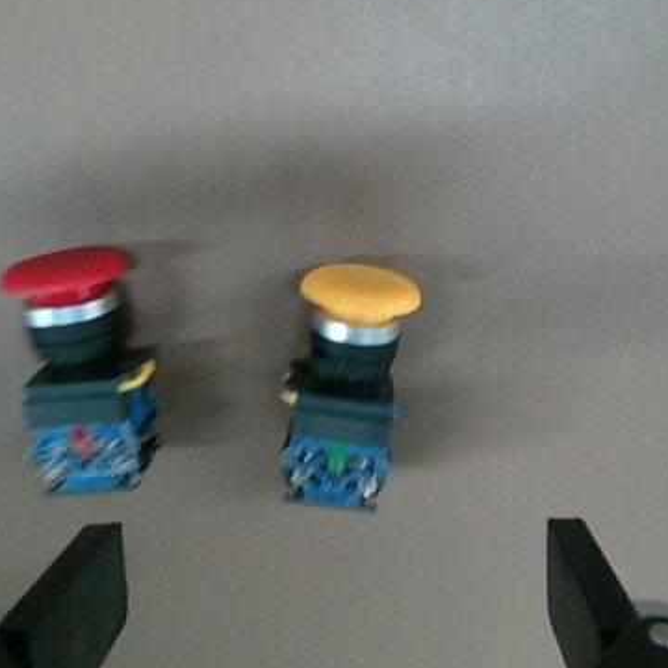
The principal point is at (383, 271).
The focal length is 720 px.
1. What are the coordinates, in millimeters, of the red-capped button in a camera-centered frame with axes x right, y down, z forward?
(-99, 2, 227)
